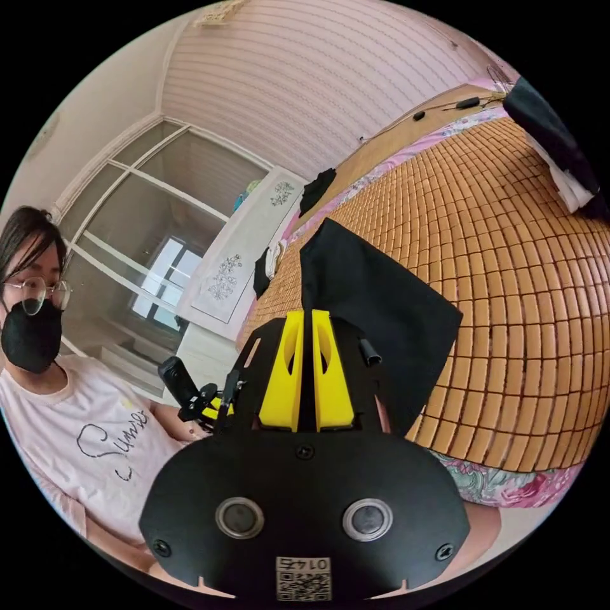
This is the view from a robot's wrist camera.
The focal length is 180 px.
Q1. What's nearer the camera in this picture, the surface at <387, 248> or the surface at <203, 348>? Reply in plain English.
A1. Between the surface at <387, 248> and the surface at <203, 348>, the one closer to the camera is the surface at <387, 248>.

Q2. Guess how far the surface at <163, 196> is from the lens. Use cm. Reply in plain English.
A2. The depth of the surface at <163, 196> is 119.4 centimeters.

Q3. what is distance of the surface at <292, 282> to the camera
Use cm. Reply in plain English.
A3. The surface at <292, 282> is at a depth of 86.2 centimeters.

